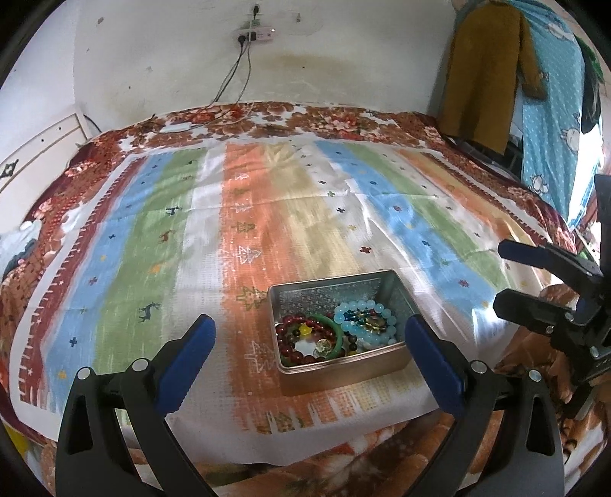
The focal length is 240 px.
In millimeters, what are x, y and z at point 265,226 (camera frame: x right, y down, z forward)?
(-77, -45, 405)

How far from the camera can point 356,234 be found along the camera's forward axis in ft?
1.353

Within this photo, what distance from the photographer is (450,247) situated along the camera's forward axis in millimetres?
420

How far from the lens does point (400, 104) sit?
3.725ft

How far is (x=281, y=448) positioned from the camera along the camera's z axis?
0.496 feet

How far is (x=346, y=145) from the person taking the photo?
81.1 centimetres

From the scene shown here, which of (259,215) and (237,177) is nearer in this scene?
(259,215)

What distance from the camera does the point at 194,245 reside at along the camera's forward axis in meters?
0.346

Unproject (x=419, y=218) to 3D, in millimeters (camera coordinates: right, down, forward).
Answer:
(247, -76, 487)

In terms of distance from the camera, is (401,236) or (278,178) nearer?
(401,236)

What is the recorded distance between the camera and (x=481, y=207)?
0.592 metres

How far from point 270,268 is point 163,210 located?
0.274 meters

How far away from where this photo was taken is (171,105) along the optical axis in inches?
32.52

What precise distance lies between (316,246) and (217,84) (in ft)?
3.323

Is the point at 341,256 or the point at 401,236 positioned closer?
the point at 341,256

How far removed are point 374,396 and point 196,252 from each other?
315 mm

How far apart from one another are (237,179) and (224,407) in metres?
0.480
